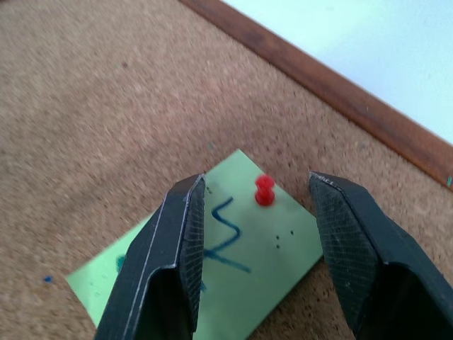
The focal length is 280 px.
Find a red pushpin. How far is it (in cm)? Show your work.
Pixel: (264, 191)
Edges: (265, 173), (265, 206)
Apparent size = 206 − 173 = 33 px
Actual size ≈ 1.3 cm
Distance = focal length × actual size ÷ apparent size = 280 × 1.3 ÷ 33 = 11.0 cm
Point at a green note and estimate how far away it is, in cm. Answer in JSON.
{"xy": [212, 273], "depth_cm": 9.1}
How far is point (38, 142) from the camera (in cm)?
12.2
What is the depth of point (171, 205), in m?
0.081
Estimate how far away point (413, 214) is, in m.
0.100
